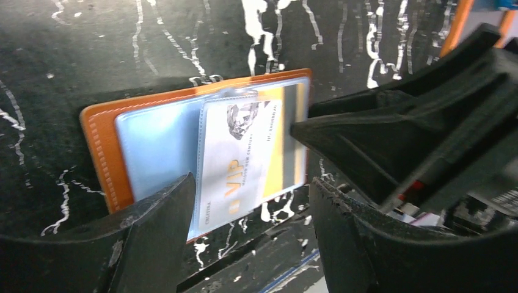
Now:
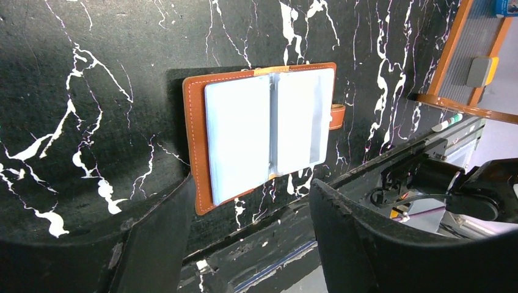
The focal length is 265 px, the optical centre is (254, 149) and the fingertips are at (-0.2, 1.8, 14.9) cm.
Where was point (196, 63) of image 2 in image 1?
[122, 72]
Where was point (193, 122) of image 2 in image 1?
[106, 163]
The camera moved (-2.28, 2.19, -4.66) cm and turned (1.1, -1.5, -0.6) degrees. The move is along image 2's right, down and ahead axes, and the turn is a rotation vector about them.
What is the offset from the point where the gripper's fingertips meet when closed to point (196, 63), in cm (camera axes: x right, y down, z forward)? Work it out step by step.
In image 1: (122, 72)
Lens distortion: small
Without the rotation = (122, 72) rotated by (-1.1, 1.5, 0.6) degrees = (132, 77)
Disparity in x = 132 - 196 = -64 px
Pixels from centre = 132 - 254 = -122 px
Depth = (focal length * move right - pixels from centre * move ahead) / disparity = (265 * (-2.28) - (-122) * (-4.66)) / (-64) = (-604.2 - 568.52) / (-64) = -1172.72 / (-64) = 18.3 cm
Right of the camera = (x - centre x) * depth / focal length = (196 - 254) * 18.3 / 265 = -4.0 cm
Down from the camera = (y - centre y) * depth / focal length = (63 - 149) * 18.3 / 265 = -5.9 cm
From the fingertips = (right, down, depth) - fingertips = (-4.0, -5.9, 18.3) - (-0.2, 1.8, 14.9) = (-3.8, -7.7, 3.4) cm
Between the fingers? no
